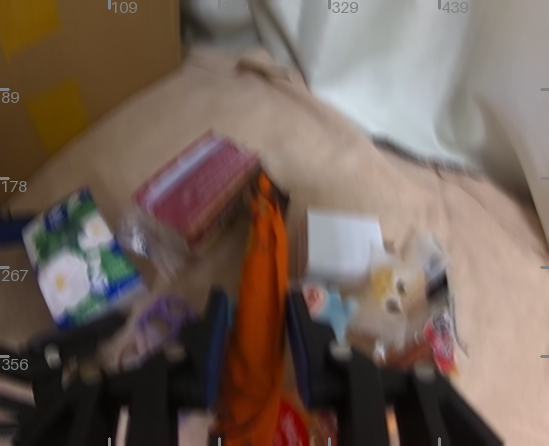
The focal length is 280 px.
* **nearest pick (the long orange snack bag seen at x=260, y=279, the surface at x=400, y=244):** The long orange snack bag seen at x=260, y=279
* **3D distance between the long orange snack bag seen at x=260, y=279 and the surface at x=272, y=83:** 230 mm
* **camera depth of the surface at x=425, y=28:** 188 mm
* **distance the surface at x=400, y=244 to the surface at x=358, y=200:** 44 mm
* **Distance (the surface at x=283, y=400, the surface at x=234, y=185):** 110 mm
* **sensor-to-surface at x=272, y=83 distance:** 271 mm
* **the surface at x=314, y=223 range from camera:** 154 mm
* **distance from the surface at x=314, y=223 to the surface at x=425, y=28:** 219 mm
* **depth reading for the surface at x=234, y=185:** 149 mm
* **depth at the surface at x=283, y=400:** 109 mm
